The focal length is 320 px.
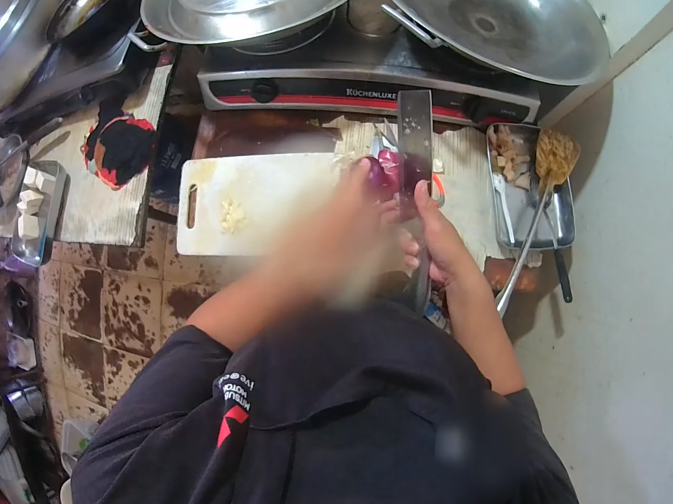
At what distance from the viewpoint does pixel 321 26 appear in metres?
0.53

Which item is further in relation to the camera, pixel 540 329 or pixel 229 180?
pixel 540 329

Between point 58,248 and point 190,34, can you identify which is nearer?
point 190,34

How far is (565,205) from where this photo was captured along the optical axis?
555 millimetres

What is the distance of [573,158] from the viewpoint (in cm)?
52.3

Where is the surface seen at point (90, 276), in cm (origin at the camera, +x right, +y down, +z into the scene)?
(-138.8, 15.1, 142.1)

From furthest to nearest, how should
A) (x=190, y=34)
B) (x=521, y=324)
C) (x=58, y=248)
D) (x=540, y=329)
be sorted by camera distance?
1. (x=58, y=248)
2. (x=521, y=324)
3. (x=540, y=329)
4. (x=190, y=34)

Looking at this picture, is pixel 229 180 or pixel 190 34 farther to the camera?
pixel 229 180

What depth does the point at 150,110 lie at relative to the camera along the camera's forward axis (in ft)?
1.84

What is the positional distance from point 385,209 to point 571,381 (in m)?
0.60

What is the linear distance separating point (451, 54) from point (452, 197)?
0.29 meters

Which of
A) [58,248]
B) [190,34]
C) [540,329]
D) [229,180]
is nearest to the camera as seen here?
[190,34]

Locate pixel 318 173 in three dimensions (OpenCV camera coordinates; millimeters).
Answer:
(-33, -147, 592)

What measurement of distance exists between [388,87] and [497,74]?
23.3 centimetres

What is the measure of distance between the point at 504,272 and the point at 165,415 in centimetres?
60.4

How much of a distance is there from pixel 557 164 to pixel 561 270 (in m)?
0.23

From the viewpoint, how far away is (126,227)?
545 mm

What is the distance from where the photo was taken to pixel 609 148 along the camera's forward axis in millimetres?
480

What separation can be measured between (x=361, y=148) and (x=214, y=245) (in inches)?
13.52

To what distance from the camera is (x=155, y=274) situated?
4.437 ft

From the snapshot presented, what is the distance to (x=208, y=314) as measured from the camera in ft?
1.09

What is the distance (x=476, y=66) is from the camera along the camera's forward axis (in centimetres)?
51.5

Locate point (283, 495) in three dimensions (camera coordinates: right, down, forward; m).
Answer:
(-0.030, 0.146, 0.148)
